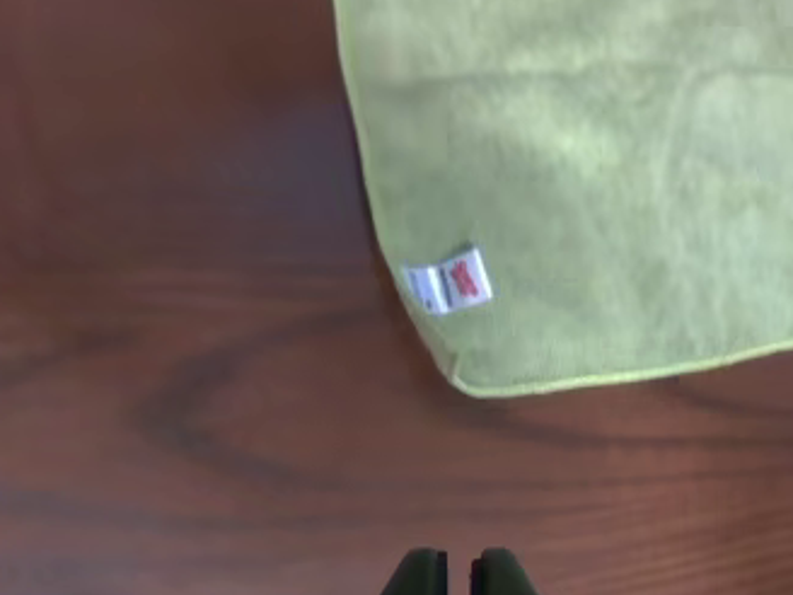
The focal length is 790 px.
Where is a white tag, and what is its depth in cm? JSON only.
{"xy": [450, 284], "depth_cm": 33.2}
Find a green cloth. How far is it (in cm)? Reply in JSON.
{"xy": [637, 129], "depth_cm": 37.4}
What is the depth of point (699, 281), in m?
0.361
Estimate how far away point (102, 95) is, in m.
0.319
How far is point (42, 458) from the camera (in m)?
0.281
